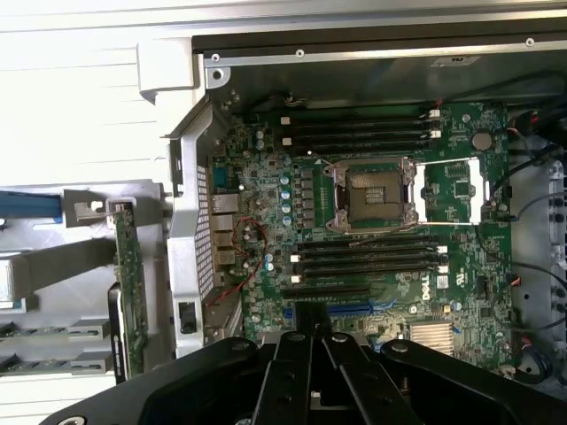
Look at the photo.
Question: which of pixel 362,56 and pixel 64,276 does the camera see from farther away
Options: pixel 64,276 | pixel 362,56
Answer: pixel 64,276

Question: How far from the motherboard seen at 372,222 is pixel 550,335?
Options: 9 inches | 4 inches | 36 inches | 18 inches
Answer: 9 inches

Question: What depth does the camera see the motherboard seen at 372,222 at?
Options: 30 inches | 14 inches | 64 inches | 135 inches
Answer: 14 inches

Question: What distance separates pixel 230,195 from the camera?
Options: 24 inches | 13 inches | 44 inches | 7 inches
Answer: 13 inches

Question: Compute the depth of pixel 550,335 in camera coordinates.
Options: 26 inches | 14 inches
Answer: 14 inches

